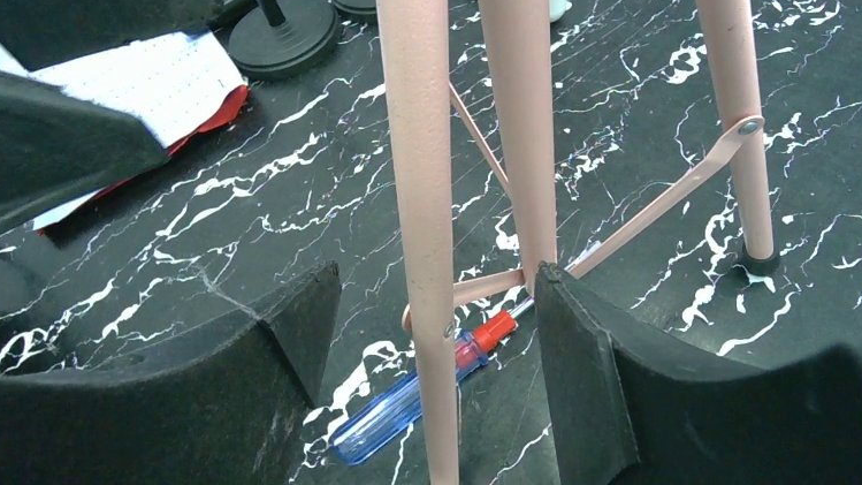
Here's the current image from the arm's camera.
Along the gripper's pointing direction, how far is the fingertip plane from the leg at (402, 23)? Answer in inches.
Estimated 0.2 inches.
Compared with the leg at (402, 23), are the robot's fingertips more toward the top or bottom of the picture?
The robot's fingertips are closer to the bottom edge than the leg at (402, 23).
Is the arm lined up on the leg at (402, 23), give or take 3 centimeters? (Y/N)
N.
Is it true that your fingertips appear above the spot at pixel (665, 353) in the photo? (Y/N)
Y.
